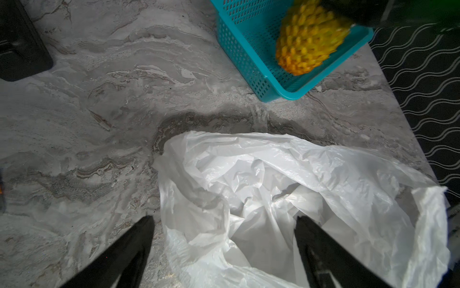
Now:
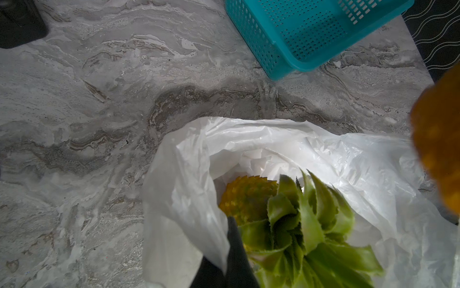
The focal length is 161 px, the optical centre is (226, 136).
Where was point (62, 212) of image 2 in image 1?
[69, 241]
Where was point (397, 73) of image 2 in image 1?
[368, 95]
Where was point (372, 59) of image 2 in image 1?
[347, 83]
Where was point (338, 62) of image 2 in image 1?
[319, 86]
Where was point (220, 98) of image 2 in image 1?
[218, 123]
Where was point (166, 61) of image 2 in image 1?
[167, 89]
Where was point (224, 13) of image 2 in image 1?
[219, 44]
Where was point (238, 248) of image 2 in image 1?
on the gripper
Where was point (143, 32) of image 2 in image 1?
[145, 63]
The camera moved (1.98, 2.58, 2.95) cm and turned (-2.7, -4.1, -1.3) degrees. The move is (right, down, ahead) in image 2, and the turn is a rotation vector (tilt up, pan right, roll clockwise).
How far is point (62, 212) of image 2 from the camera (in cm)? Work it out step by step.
Match in image 1: (69, 241)
Lens distortion: small, but non-square pixels can throw off triangulation
Estimated depth ≈ 23.3 cm
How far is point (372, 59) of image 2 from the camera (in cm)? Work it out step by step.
Match in image 1: (347, 83)
Lens distortion: small, but non-square pixels can throw off triangulation
Estimated depth ≈ 41.8 cm
